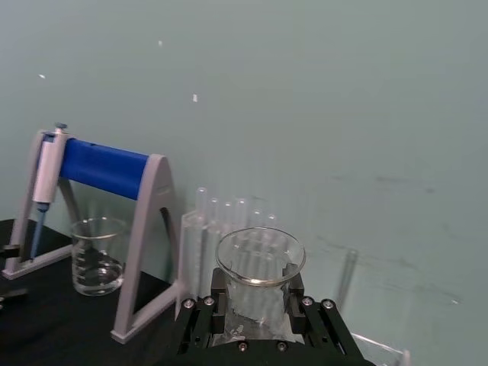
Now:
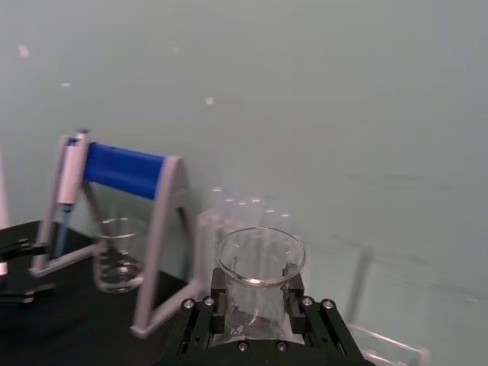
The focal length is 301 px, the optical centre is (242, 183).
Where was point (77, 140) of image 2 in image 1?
[53, 136]
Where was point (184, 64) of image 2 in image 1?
[169, 59]
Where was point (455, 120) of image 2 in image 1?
[441, 124]
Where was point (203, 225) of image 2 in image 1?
[188, 226]
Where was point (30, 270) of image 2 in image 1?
[3, 272]
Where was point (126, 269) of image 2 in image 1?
[106, 270]
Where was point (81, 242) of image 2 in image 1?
[57, 243]
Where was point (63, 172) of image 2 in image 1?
[39, 169]
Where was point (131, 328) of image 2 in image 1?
[112, 332]
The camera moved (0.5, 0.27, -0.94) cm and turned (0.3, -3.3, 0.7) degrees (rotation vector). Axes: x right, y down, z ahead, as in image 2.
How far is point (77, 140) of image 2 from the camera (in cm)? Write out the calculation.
In image 1: (53, 136)
Lens distortion: small
With the camera's turn undone = (53, 136) rotated by (-0.3, 3.3, -0.7) degrees = (76, 141)
Parallax in x = 76 - 77 = -1 px, too small to triangulate
Depth ≈ 52.7 cm
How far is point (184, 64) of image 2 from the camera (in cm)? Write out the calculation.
In image 1: (169, 59)
Lens distortion: small
With the camera's turn undone = (169, 59) rotated by (-0.3, 3.3, -0.7) degrees = (186, 63)
Parallax in x = 186 - 184 = 2 px, too small to triangulate
Depth ≈ 51.8 cm
